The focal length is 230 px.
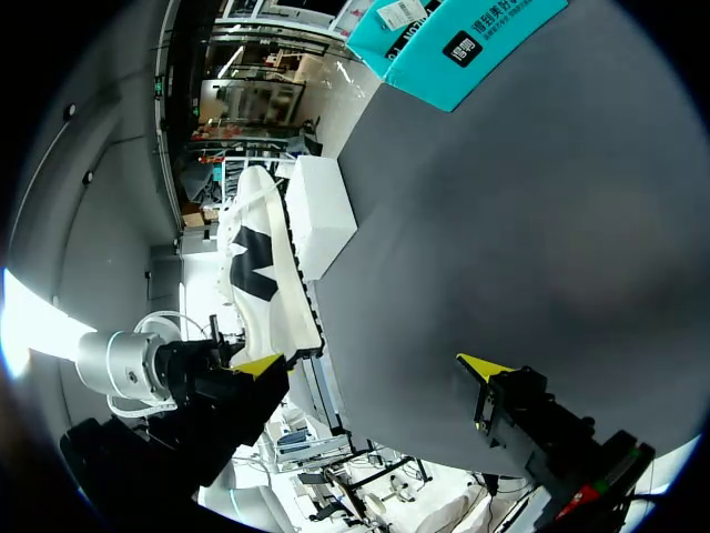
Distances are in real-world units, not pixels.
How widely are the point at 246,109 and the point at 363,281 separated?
5534mm

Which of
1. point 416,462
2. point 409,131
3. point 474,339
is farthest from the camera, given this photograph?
point 416,462

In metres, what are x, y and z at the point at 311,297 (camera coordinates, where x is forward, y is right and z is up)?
(1.071, -0.286, -0.113)

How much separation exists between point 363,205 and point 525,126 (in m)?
0.463

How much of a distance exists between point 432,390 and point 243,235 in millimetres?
454

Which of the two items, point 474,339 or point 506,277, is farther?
point 474,339

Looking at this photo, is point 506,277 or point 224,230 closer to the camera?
point 224,230

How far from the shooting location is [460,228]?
369 millimetres

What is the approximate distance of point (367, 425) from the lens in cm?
71.0

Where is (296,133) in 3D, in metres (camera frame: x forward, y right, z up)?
(3.067, -1.183, 2.195)

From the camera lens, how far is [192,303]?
373.9 cm

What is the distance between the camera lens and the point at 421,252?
455 mm

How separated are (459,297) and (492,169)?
22.0cm

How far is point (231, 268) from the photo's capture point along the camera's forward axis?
0.765ft

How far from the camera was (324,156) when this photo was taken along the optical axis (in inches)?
114.09

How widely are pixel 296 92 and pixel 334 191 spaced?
5.189m

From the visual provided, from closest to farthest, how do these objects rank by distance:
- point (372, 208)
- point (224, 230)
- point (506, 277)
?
point (224, 230) < point (506, 277) < point (372, 208)

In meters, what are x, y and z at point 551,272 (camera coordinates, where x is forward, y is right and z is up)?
(0.241, 0.238, 0.001)

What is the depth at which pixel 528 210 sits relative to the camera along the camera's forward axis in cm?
26.3

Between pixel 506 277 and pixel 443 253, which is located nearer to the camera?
pixel 506 277

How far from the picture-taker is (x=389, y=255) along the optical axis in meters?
0.542

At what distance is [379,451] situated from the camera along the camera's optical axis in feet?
5.122

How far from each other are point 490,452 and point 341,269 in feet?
2.219
